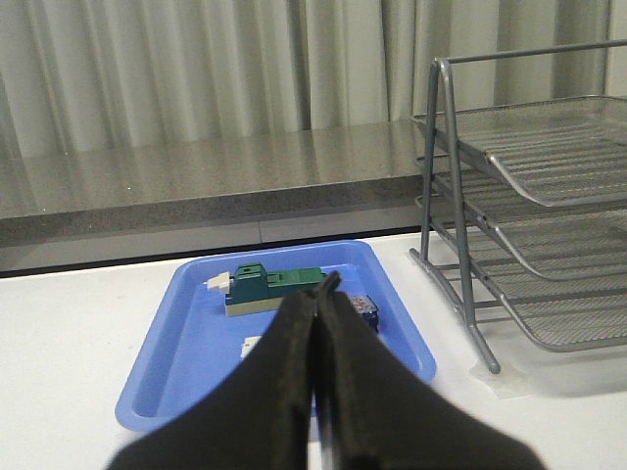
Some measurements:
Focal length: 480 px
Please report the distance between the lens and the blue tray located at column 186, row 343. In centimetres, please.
approx. 51.4 cm
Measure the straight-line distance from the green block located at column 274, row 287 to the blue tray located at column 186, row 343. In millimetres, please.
approx. 112 mm
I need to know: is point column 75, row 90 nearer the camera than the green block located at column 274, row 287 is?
nope
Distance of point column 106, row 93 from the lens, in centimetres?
approx. 127.1 cm
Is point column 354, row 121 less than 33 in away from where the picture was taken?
nope
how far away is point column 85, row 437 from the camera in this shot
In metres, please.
approx. 0.403 m
